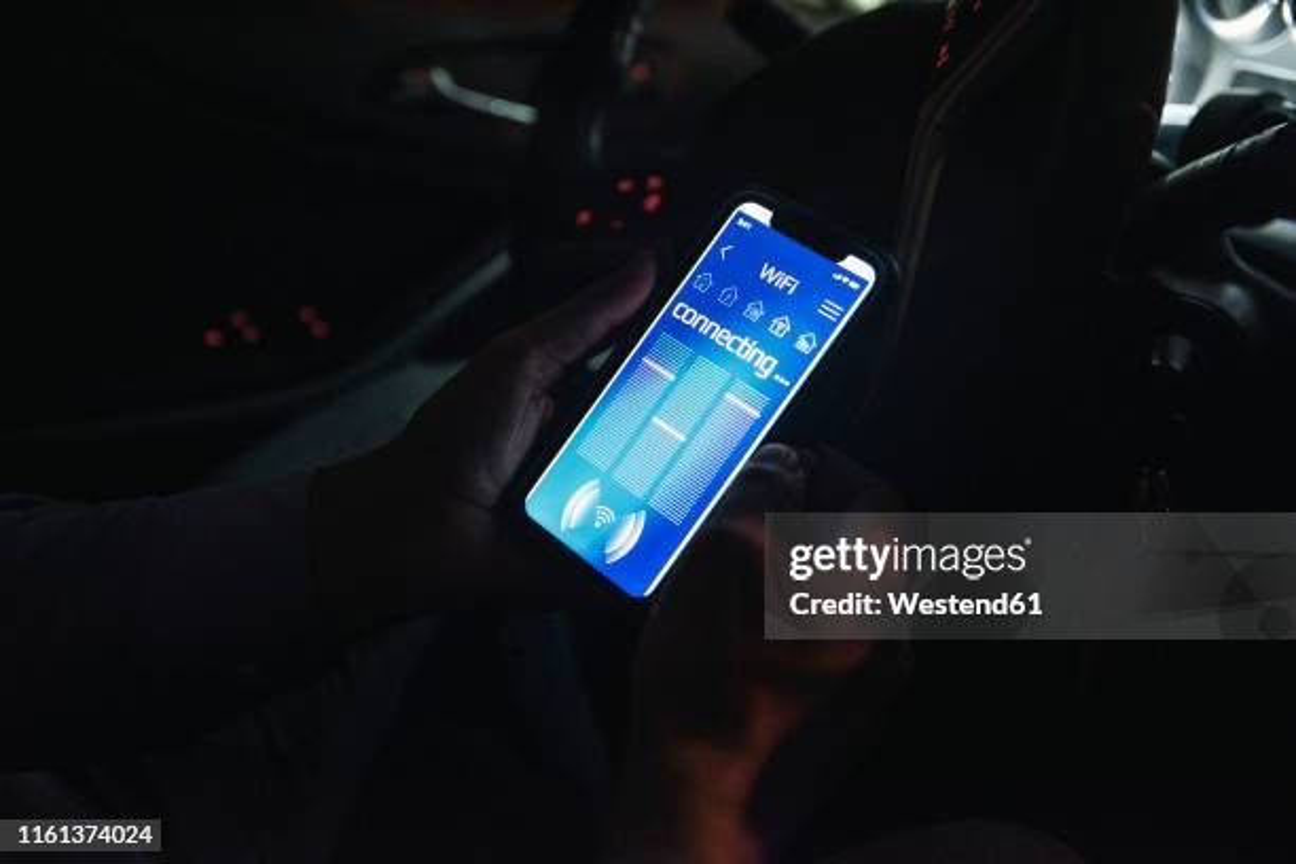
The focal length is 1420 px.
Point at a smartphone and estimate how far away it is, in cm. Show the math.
Pixel: (699, 388)
Edges: (577, 553), (822, 227)
Span in the image = sqrt((822 - 577)^2 + (553 - 227)^2) = 408 px
True span ≈ 13.4 cm
Depth = focal length * true span / span in the image = 1420 * 13.4 / 408 = 46.6 cm
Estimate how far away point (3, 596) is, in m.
0.436
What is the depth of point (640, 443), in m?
0.470
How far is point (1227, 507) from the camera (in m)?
0.462
